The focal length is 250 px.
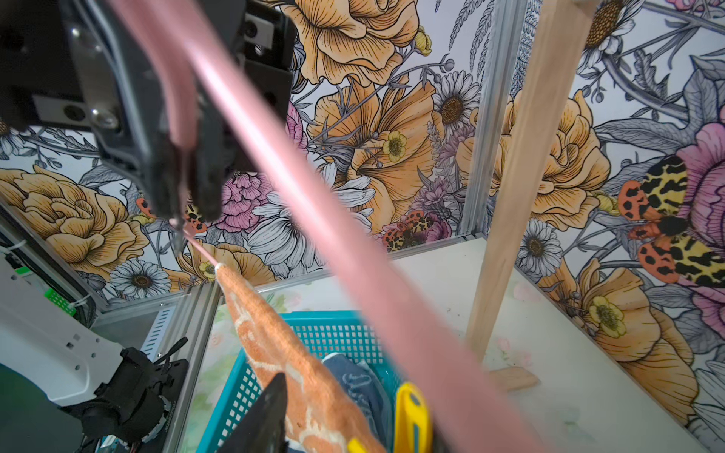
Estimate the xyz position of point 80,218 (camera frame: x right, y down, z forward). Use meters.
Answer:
(-0.562, -0.035, 0.517)

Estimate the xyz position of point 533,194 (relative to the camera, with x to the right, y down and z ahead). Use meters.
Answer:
(0.143, -0.031, 0.204)

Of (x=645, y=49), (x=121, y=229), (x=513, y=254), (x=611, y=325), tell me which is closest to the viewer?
(x=513, y=254)

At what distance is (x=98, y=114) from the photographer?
87 mm

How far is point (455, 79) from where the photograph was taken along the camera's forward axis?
518mm

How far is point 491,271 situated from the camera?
25.6cm

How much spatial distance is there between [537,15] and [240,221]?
681mm

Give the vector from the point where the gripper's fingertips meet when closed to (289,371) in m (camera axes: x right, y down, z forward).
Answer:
(-0.038, 0.020, 0.048)

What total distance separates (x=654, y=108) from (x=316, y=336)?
21.53 inches

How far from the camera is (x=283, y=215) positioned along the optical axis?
1.981ft

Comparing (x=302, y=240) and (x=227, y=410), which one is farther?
(x=302, y=240)

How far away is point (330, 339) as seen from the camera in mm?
430

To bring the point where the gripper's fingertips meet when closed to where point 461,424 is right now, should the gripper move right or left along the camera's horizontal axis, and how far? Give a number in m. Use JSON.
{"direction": "right", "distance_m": 0.028}

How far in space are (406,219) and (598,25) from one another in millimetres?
446

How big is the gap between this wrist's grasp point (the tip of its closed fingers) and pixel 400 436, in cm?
3.0

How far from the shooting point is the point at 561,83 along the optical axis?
0.528 feet

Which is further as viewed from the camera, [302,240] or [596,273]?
[302,240]

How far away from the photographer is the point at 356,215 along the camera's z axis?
640 mm

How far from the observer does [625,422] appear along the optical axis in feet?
1.157

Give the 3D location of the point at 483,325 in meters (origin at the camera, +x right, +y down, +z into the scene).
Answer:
(0.149, 0.096, 0.296)

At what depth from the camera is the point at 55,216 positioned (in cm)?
50.5

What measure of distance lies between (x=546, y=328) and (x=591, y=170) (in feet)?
0.868

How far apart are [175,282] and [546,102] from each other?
2.546ft

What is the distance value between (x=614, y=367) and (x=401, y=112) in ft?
1.823

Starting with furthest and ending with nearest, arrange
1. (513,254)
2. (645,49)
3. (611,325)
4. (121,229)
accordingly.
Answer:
(121,229), (611,325), (645,49), (513,254)

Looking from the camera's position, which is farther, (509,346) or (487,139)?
(487,139)

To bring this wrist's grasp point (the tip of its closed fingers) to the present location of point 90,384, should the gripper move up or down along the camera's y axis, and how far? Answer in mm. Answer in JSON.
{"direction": "down", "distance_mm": 116}
